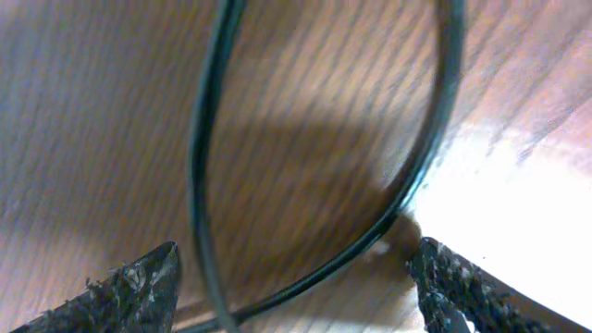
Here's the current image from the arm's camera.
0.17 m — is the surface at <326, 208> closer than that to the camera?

Yes.

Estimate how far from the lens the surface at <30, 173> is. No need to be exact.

Roughly 0.11 m.

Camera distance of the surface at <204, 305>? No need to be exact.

Roughly 0.11 m.

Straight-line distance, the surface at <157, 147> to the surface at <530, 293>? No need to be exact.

Roughly 0.13 m.

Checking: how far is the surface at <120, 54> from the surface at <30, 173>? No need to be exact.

Roughly 0.06 m.

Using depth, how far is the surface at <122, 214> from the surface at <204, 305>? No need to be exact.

Roughly 0.05 m.

